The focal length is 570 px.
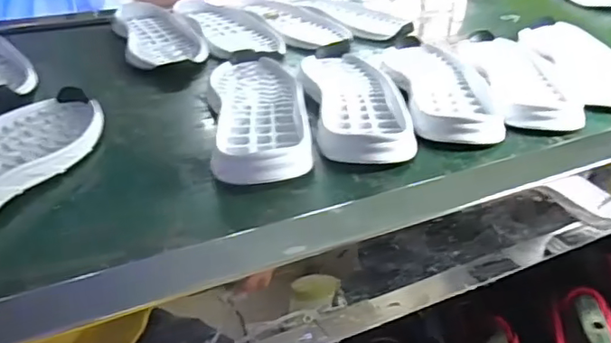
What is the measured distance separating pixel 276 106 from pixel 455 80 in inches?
8.24

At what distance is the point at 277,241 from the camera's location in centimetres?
38.6

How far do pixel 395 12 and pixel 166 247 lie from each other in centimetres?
66.1

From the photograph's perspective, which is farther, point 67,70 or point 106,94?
point 67,70

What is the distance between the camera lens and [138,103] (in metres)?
0.602

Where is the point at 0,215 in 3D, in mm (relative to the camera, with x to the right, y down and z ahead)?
(-222, 32, 416)

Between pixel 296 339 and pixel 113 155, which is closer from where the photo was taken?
pixel 113 155

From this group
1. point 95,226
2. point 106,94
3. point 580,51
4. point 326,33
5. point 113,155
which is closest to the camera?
point 95,226

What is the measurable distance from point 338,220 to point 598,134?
283 mm

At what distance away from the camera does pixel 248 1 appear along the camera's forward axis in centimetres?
91.0

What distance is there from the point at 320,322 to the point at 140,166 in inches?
15.44

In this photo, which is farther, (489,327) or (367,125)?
(489,327)

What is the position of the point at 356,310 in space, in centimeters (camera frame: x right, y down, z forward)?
(7.1, 19.3, 78.9)

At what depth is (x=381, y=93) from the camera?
0.591 meters

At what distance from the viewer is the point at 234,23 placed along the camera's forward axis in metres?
0.817

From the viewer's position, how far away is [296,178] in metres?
0.451

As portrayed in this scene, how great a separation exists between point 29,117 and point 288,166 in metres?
0.269

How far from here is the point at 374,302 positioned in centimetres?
80.1

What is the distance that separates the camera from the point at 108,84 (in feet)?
2.102

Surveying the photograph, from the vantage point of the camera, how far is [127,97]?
0.613 m

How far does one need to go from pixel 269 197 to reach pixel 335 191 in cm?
5.2

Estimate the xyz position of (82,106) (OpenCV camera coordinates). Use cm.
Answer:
(-21.7, -6.3, 55.2)

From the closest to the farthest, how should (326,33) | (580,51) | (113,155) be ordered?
1. (113,155)
2. (580,51)
3. (326,33)
